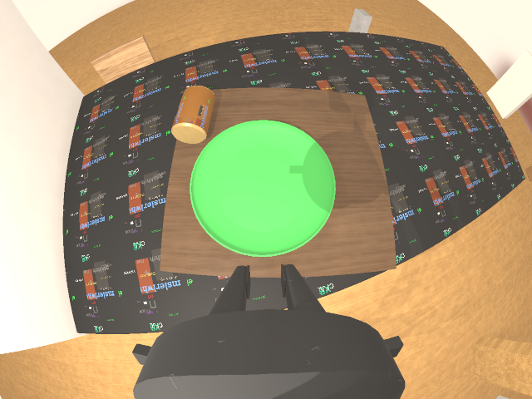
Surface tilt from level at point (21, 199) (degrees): 90
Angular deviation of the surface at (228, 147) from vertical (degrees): 71
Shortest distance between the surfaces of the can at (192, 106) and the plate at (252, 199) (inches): 0.6
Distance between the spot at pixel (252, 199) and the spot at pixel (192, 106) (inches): 8.6
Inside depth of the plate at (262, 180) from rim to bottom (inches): 1.0
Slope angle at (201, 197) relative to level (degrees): 26
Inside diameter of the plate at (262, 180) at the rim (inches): 10.3
